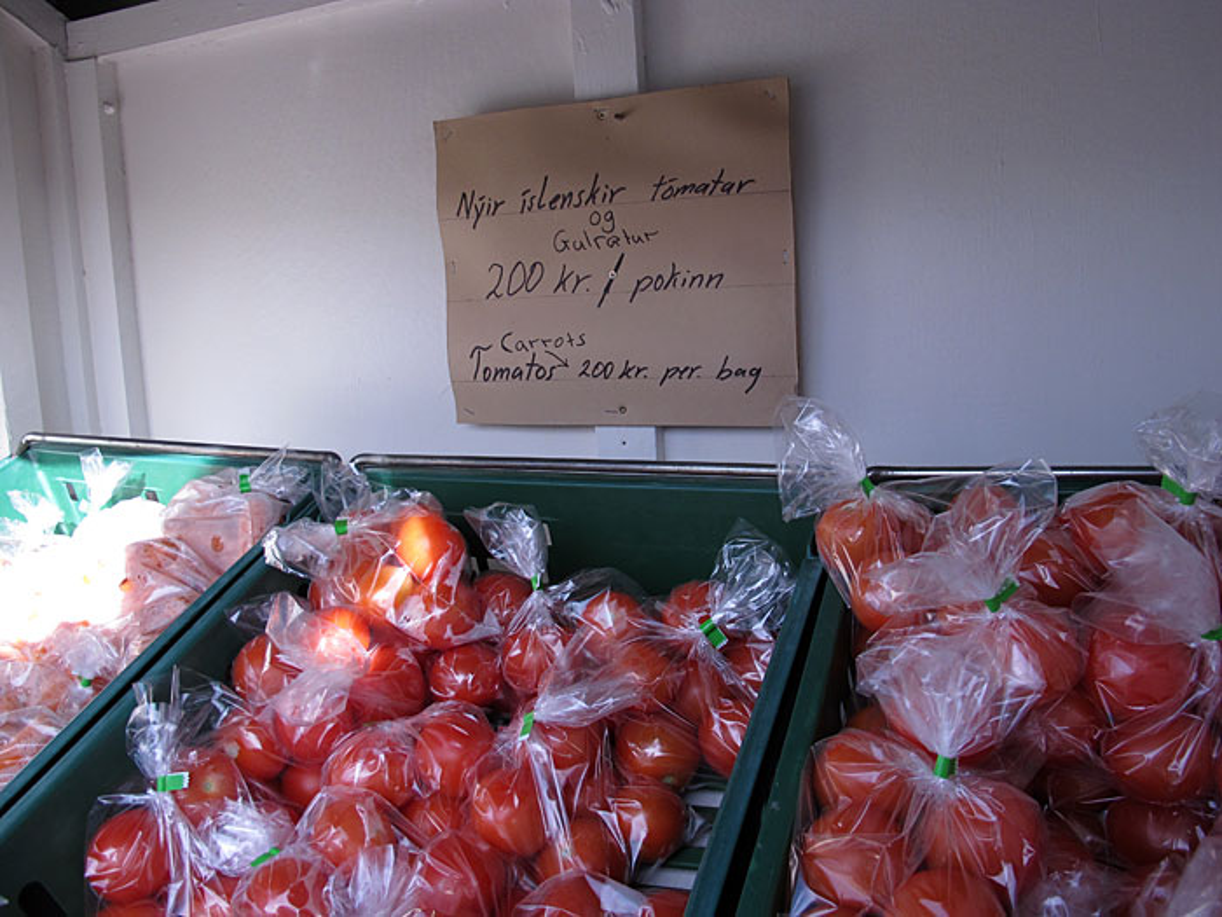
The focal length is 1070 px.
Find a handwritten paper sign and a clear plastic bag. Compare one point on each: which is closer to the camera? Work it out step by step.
Handwritten paper sign: at (620, 261), depth: about 106.6 cm
Clear plastic bag: at (955, 732), depth: about 50.9 cm
Compare the depths: 50.9 < 106.6
Closer to the camera: clear plastic bag
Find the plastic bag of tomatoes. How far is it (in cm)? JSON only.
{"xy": [727, 640], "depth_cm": 66.9}
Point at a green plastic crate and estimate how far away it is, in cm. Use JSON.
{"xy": [657, 558], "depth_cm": 76.7}
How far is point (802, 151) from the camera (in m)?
0.996
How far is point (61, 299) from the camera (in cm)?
131.0
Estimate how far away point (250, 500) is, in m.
0.831
